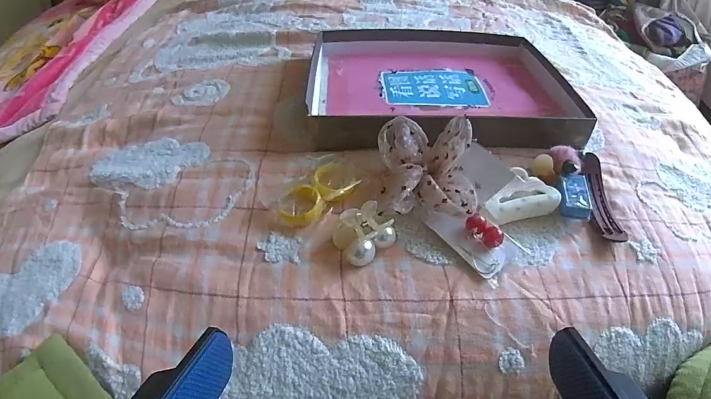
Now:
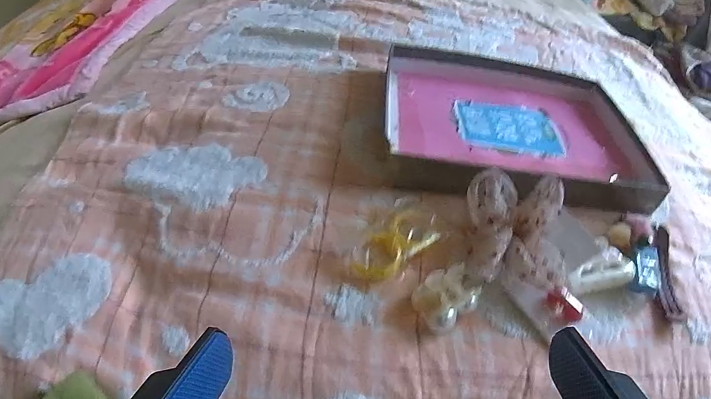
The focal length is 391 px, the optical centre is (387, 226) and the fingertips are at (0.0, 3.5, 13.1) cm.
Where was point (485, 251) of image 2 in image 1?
[395, 186]
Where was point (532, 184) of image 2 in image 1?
[442, 126]
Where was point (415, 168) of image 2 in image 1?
[334, 128]
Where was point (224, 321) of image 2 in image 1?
[172, 276]
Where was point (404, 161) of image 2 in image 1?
[322, 122]
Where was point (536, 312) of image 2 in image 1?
[456, 239]
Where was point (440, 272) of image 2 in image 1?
[354, 209]
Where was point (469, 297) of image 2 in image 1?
[383, 228]
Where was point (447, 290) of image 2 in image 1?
[362, 224]
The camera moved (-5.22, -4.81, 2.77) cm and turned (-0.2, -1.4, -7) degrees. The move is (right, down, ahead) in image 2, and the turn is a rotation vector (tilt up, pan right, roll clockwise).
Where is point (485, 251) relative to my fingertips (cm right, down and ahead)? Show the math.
Match in image 1: (395, 186)
Lens distortion: small
Corrected for the turn = (395, 186) rotated by (0.2, 1.4, 7) degrees = (409, 186)
Disparity in x = 409 - 485 = -76 px
Pixels from centre = 409 - 387 = 22 px
Depth = (focal length · move right - pixels from centre · move ahead) / disparity = (391 · (-5.22) - 22 · 2.77) / (-76) = (-2041.02 - 60.94) / (-76) = -2101.96 / (-76) = 27.7 cm
Right of the camera ≈ 7.1 cm
Down from the camera ≈ 1.8 cm
From the fingertips = (right, down, depth) - fingertips = (7.1, 1.8, 27.7) - (0.0, 3.5, 13.1) = (7.1, -1.7, 14.6) cm
Between the fingers? no
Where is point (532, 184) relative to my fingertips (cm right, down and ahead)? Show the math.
Match in image 1: (442, 126)
Lens distortion: too large to triangulate
Estimated depth ≈ 32.8 cm
Right of the camera ≈ 12.9 cm
Down from the camera ≈ -3.7 cm
From the fingertips = (right, down, depth) - fingertips = (12.9, -3.7, 32.8) - (0.0, 3.5, 13.1) = (12.9, -7.2, 19.7) cm
Between the fingers? no
